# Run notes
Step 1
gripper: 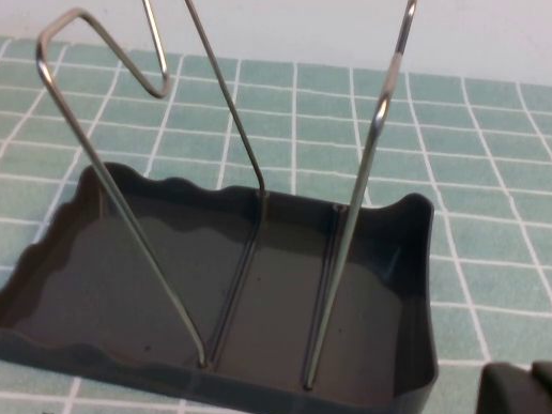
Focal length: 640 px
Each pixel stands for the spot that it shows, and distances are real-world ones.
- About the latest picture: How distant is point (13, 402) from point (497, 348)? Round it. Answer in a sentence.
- The distance of point (497, 348) from point (13, 402) is about 25 centimetres.
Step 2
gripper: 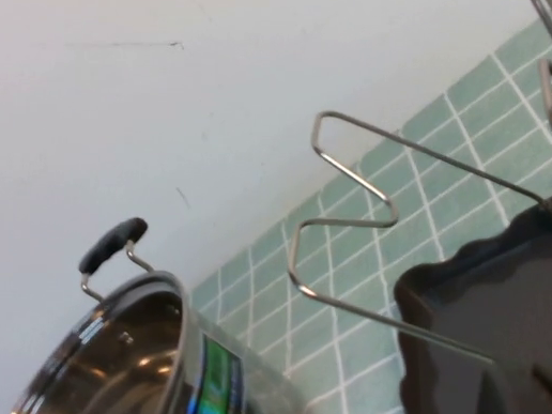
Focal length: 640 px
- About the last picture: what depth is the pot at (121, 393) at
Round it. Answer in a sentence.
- The distance between the camera and the pot at (121, 393) comes out to 52 centimetres.
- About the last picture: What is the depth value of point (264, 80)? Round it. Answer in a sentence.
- The z-distance from the camera to point (264, 80) is 60 centimetres.
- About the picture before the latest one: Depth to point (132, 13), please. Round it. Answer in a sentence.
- The range from the camera to point (132, 13) is 58 centimetres.
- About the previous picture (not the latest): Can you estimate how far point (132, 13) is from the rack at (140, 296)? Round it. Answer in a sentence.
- The rack at (140, 296) and point (132, 13) are 32 centimetres apart.
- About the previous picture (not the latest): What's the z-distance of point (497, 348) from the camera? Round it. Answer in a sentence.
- Relative to the camera, point (497, 348) sits at a depth of 35 centimetres.
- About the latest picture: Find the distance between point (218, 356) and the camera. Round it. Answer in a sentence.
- Relative to the camera, point (218, 356) sits at a depth of 38 centimetres.
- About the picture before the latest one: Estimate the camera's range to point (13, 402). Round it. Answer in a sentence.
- The camera sees point (13, 402) at a depth of 29 centimetres.
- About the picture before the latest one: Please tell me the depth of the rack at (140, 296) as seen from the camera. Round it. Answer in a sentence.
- The camera sees the rack at (140, 296) at a depth of 35 centimetres.
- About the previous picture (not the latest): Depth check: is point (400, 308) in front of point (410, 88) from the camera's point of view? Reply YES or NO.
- YES
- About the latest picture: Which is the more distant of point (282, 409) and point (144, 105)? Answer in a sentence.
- Between point (282, 409) and point (144, 105), the object deeper in the scene is point (144, 105).
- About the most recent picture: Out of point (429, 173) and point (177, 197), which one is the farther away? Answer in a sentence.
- Between point (429, 173) and point (177, 197), the more distant from the lens is point (177, 197).
